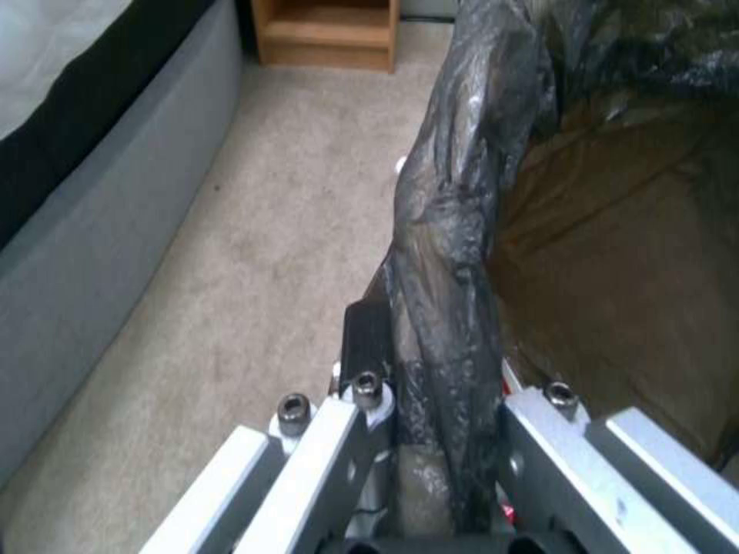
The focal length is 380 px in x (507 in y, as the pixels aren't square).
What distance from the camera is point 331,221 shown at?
0.767 meters

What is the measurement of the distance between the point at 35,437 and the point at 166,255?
293 millimetres

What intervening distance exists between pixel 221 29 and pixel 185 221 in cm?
35.2

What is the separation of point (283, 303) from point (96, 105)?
0.353 metres

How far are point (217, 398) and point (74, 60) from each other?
393 millimetres

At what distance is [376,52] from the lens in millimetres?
1074

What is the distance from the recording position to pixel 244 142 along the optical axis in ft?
2.978

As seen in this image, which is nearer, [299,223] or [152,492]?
[152,492]

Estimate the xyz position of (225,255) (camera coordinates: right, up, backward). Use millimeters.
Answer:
(-270, 37, -721)

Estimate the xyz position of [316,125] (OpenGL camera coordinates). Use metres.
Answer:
(-0.129, 0.292, -0.946)

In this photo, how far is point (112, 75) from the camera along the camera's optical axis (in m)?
0.574

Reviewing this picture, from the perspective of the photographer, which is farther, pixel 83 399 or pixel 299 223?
pixel 299 223

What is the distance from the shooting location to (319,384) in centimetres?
58.0

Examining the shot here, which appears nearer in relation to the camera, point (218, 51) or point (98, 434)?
point (98, 434)

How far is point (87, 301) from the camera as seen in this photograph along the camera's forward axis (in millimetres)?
555

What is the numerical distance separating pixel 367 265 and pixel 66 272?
452 mm

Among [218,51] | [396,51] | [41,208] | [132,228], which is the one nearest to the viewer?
[41,208]

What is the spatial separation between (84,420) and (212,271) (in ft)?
0.845

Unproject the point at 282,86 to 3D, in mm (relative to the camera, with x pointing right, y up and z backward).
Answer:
(-236, 403, -1046)

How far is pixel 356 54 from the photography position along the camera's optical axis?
1083 millimetres

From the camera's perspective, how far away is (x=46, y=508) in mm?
487

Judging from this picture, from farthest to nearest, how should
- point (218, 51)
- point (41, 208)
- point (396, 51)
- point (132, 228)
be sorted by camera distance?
point (396, 51), point (218, 51), point (132, 228), point (41, 208)

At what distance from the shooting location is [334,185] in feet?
2.698
